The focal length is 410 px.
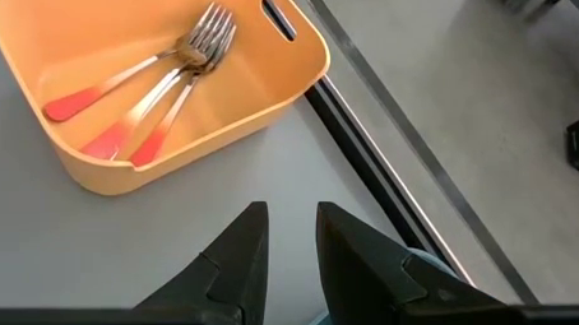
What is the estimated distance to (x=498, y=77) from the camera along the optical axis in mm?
2209

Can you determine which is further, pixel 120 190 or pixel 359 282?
pixel 120 190

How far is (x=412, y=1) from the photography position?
7.390ft

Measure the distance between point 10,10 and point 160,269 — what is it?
0.610ft

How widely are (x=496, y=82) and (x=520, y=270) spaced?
101.4 centimetres

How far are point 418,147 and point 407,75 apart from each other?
388mm

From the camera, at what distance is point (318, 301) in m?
0.303

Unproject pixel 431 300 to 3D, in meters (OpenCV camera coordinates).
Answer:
(0.021, 0.020, 0.064)

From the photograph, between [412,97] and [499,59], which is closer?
[412,97]

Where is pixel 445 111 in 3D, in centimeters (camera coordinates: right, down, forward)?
(69.6, -23.0, 190.8)

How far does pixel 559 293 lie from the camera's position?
1633 millimetres

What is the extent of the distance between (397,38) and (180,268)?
6.475 ft

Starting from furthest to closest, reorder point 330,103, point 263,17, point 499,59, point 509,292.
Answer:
1. point 499,59
2. point 509,292
3. point 330,103
4. point 263,17

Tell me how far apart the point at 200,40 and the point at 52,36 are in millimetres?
115

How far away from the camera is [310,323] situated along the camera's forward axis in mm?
293

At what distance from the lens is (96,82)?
31.4 cm

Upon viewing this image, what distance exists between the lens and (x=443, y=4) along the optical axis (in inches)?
92.85

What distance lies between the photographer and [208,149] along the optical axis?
30.0cm

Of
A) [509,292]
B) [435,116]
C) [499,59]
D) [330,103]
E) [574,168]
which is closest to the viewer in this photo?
[330,103]

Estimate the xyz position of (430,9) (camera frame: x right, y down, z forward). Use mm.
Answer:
(760, -831, 2283)

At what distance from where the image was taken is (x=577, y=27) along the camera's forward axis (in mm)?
2860

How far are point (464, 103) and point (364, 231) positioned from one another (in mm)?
2079
